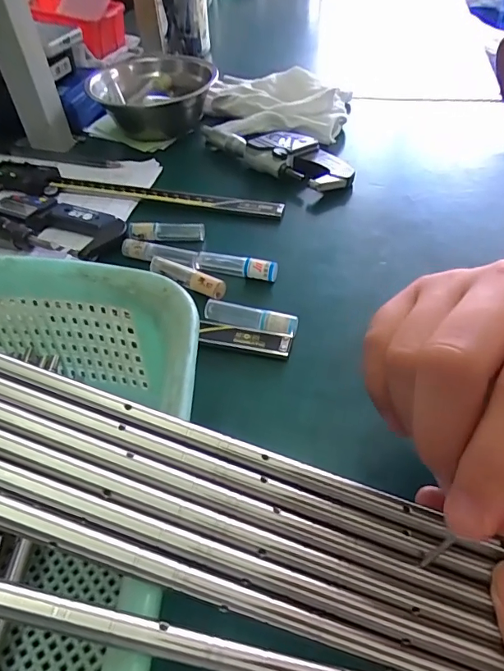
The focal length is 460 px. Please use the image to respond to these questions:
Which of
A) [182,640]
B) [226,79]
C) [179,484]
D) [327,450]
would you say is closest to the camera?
[182,640]

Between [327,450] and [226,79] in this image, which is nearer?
[327,450]

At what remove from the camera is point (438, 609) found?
0.454ft

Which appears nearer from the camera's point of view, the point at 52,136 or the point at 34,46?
the point at 34,46

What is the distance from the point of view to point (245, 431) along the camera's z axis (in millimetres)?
270

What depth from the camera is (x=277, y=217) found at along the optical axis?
0.366 meters

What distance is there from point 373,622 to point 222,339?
176 mm

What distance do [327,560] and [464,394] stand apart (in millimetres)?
64

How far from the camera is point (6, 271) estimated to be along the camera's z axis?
0.222m

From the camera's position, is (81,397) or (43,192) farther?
(43,192)

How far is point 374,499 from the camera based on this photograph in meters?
0.152

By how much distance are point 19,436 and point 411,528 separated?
0.126 m

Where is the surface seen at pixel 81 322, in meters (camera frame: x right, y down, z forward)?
(-0.085, -0.006, 0.232)

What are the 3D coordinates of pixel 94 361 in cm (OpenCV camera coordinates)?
(-8.4, 1.4, 24.9)

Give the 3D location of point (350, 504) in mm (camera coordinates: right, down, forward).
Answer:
(32, 55, 150)

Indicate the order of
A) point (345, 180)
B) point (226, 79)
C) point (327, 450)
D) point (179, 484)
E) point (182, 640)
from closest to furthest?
point (182, 640), point (179, 484), point (327, 450), point (345, 180), point (226, 79)

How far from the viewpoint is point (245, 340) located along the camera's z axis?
279 mm

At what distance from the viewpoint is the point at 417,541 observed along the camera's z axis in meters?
0.148

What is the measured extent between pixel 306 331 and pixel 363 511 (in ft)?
0.492

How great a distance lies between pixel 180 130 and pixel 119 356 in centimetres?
30.3

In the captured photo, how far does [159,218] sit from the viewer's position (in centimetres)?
38.5

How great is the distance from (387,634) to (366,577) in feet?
0.049

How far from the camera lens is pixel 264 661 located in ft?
0.385
